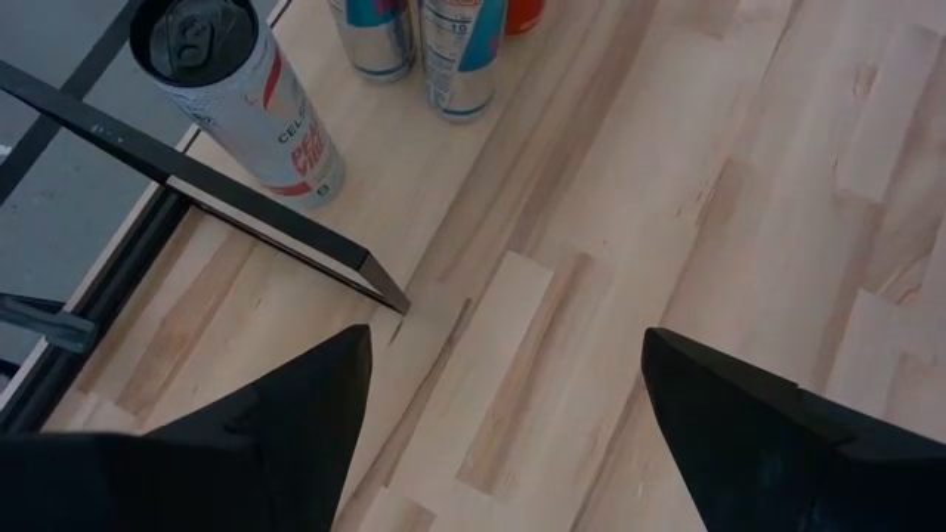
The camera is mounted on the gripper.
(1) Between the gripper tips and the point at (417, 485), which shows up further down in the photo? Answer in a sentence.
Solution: The point at (417, 485) is further down in the photo.
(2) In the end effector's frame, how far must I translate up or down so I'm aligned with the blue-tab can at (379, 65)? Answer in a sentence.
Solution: The up/down offset of the blue-tab can at (379, 65) from the tool axis, in the end effector's frame, is 77 mm up.
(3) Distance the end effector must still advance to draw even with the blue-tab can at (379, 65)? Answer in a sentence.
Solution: The along-axis distance from the fingertips to the blue-tab can at (379, 65) works out to 283 mm.
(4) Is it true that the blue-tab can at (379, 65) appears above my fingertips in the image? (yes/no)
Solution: Yes.
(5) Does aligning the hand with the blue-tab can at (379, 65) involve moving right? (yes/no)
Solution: no
